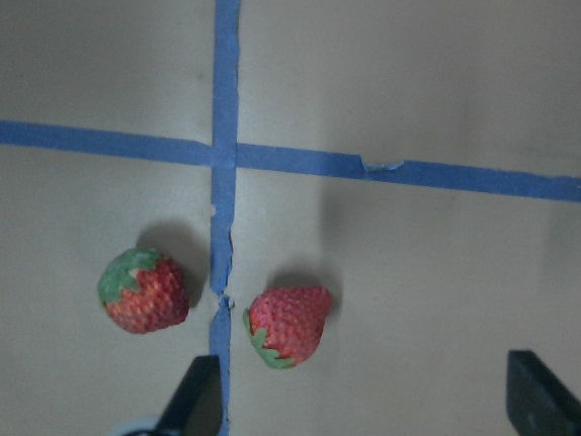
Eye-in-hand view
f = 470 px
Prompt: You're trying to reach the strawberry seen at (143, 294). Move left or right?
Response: Left

